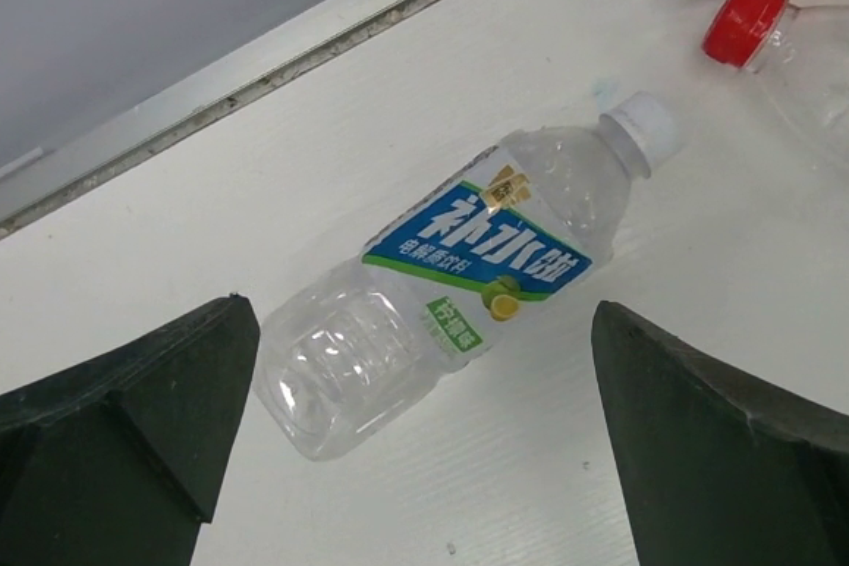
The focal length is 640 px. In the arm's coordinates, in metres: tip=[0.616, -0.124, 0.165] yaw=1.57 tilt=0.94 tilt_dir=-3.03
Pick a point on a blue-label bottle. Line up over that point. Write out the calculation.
Blue-label bottle: pixel (442, 285)
Going straight down, the gripper lands at: (469, 295)
Gap right in the image ≈ -0.010 m
Gap up in the image ≈ 0.004 m
Image right, in the arm's axes = (cos(yaw), sin(yaw)) = (cos(1.57), sin(1.57)) = (0.001, 1.000)
Image up, in the arm's axes = (-sin(yaw), cos(yaw)) = (-1.000, 0.001)
Move = gap right * image right + gap up * image up = -0.010 * (0.001, 1.000) + 0.004 * (-1.000, 0.001) = (-0.004, -0.010) m
New position = tip + move = (0.616, -0.124) + (-0.004, -0.010) = (0.612, -0.134) m
Distance to move = sqrt((-0.004)^2 + (-0.010)^2) = 0.011 m
Lined up to begin with (within 0.02 m)? 0.011 < 0.02, so yes
